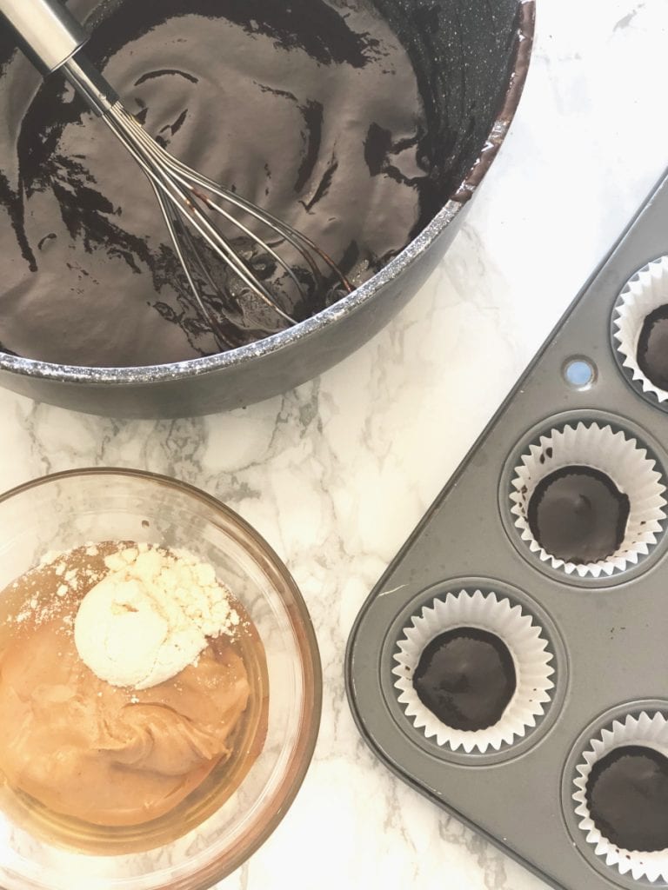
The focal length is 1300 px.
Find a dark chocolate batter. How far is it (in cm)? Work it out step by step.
Pixel: (578, 514)
Endpoints: (531, 493), (624, 535)
Apparent span = √((624 − 531)² + (535 − 493)²) = 102 px
True span ≈ 4.5 cm
Distance from the camera = focal length × true span / apparent span = 1300 × 4.5 / 102 = 57.4 cm
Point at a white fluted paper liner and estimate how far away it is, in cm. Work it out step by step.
Pixel: (517, 645)
Endpoints: (431, 602), (525, 733)
Apparent span = √((525 − 431)² + (733 − 602)²) = 161 px
True span ≈ 7.0 cm
Distance from the camera = focal length × true span / apparent span = 1300 × 7.0 / 161 = 56.5 cm
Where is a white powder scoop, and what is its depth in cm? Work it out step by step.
Pixel: (150, 617)
Endpoints: (79, 656), (217, 580)
Apparent span = √((217 − 79)² + (656 − 580)²) = 158 px
True span ≈ 6.6 cm
Distance from the camera = focal length × true span / apparent span = 1300 × 6.6 / 158 = 54.3 cm
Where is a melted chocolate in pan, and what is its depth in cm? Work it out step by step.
Pixel: (466, 678)
Endpoints: (448, 630), (484, 728)
Apparent span = √((484 − 448)² + (728 − 630)²) = 104 px
True span ≈ 4.6 cm
Distance from the camera = focal length × true span / apparent span = 1300 × 4.6 / 104 = 57.5 cm
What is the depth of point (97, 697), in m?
0.55
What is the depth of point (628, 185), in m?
0.58
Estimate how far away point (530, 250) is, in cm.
58.2
